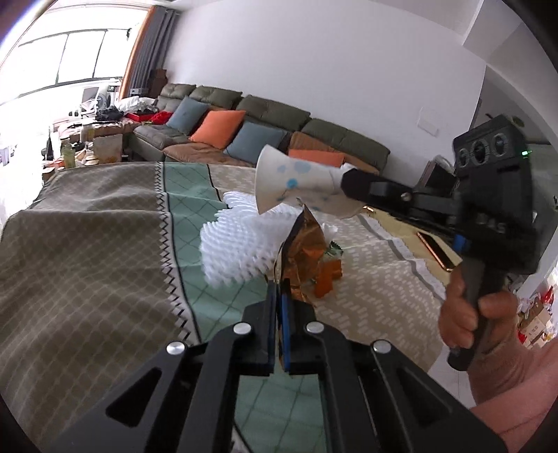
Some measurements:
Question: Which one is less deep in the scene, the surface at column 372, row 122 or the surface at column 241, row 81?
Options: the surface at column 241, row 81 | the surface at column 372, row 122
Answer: the surface at column 372, row 122

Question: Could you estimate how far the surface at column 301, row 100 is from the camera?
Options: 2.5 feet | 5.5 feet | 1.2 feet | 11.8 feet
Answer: 5.5 feet

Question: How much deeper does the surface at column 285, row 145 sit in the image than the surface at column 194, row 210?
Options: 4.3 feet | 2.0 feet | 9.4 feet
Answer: 4.3 feet

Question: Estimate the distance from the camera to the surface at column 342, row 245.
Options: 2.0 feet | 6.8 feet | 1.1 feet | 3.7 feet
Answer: 1.1 feet

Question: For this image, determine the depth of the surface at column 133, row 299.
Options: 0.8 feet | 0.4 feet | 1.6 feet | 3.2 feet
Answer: 0.4 feet

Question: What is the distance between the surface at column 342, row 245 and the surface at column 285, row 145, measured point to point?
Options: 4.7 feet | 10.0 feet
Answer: 4.7 feet

